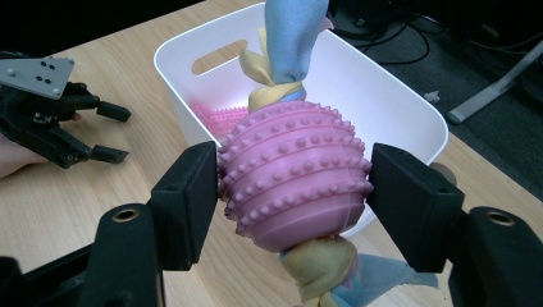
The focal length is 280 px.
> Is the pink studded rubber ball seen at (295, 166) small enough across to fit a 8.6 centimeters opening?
Yes
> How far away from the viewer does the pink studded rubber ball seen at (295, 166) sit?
8.2 centimeters
